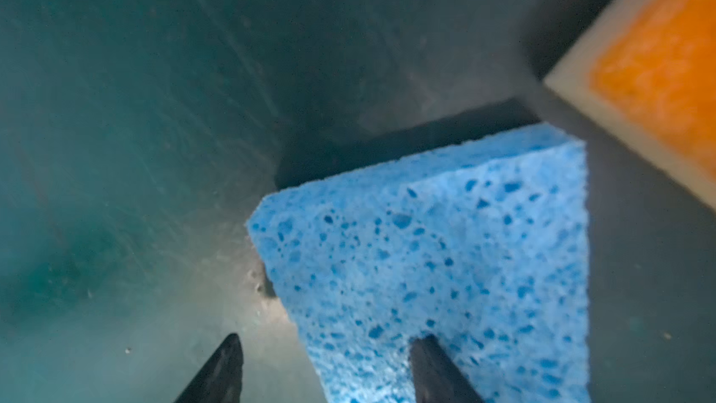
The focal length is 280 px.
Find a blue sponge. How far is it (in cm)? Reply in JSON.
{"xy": [438, 242], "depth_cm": 7.0}
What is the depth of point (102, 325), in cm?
13.4
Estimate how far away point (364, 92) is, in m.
0.08
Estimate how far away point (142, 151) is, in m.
0.10
